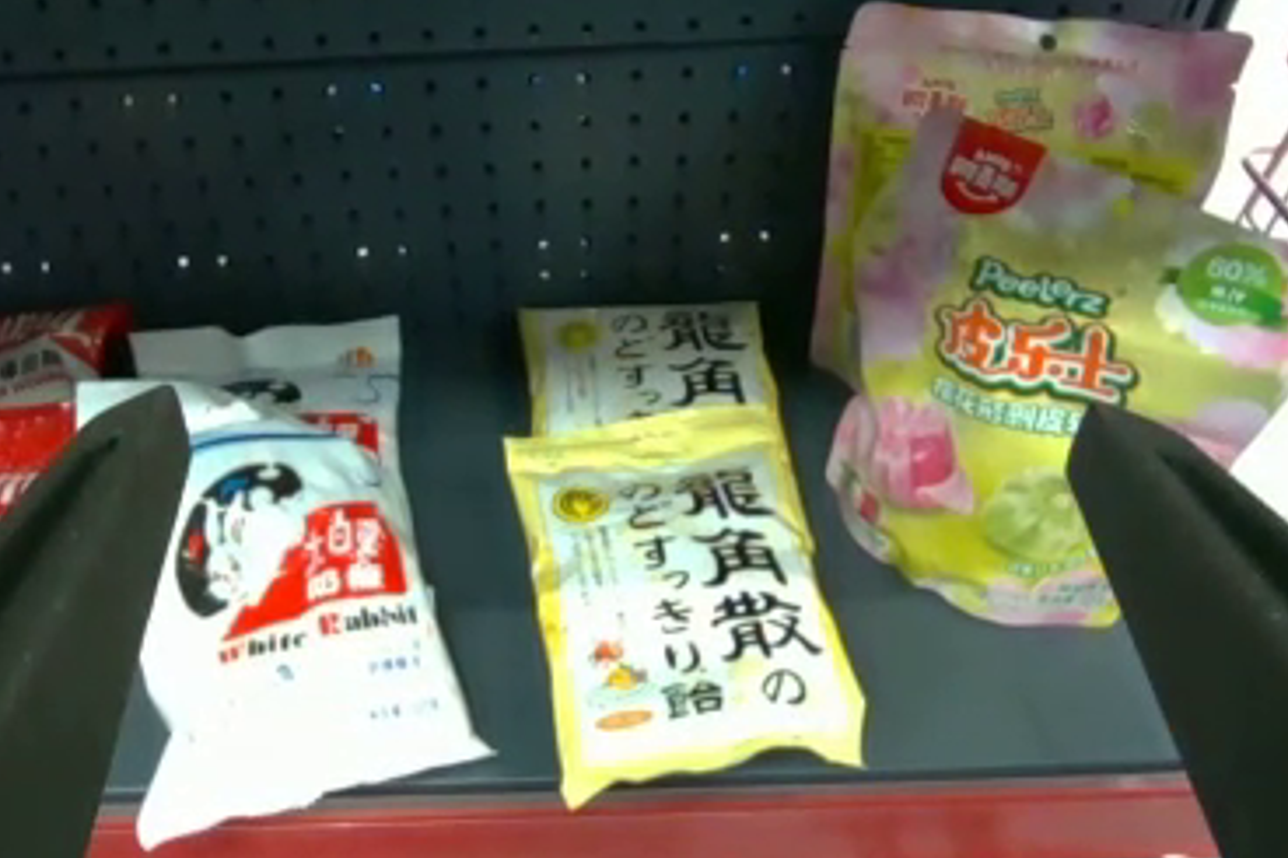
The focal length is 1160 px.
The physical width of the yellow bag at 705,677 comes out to 10 centimeters.
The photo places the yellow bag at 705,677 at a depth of 41 centimeters.
